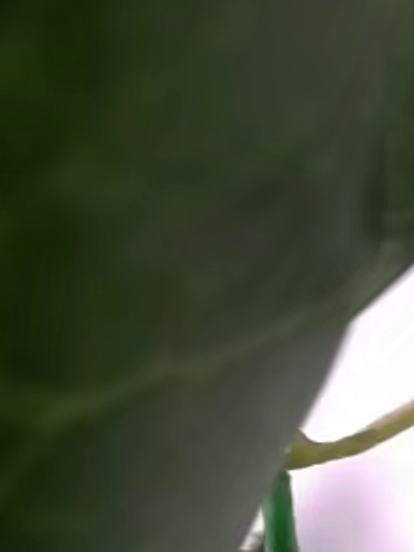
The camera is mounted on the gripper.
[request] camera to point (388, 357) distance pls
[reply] Roughly 583 millimeters.
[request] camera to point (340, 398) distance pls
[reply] Roughly 621 millimeters.
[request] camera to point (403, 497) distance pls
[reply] Roughly 503 millimeters.
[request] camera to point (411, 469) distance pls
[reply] Roughly 509 millimeters.
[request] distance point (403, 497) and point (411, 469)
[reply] Roughly 21 millimeters.
